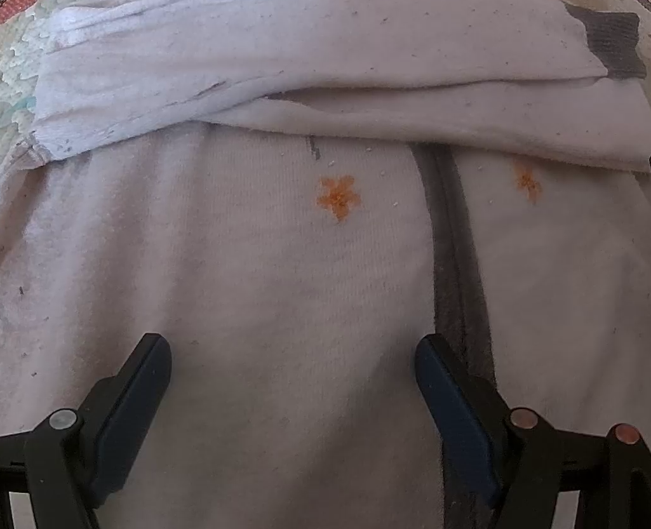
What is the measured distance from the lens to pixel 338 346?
0.12 m

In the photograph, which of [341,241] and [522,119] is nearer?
[341,241]

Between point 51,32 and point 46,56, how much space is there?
3.3 cm

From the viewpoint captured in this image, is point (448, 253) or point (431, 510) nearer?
point (431, 510)

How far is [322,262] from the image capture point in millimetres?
131

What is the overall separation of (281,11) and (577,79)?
0.576 ft

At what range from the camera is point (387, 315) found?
0.12 metres

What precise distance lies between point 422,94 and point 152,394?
15.4 centimetres

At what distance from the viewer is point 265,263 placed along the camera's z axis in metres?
0.13

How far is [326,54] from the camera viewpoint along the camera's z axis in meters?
0.16

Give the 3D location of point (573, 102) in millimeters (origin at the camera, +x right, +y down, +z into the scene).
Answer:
(137, -83, 168)

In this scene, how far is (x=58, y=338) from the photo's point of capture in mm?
115

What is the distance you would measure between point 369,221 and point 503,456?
3.61 inches

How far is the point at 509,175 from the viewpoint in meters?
0.15

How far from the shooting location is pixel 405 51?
162mm

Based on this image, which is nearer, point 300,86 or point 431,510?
point 431,510

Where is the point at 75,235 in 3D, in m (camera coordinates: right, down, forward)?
(-0.099, -0.010, 0.133)

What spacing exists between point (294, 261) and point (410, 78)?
9.6 cm

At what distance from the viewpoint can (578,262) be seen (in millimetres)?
133

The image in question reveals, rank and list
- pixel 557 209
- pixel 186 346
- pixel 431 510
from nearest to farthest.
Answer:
pixel 431 510, pixel 186 346, pixel 557 209

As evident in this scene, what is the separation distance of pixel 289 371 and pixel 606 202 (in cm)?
15.7

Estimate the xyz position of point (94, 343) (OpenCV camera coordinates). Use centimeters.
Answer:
(-7.9, 2.9, 11.7)

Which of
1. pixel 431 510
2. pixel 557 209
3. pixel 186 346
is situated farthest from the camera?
pixel 557 209
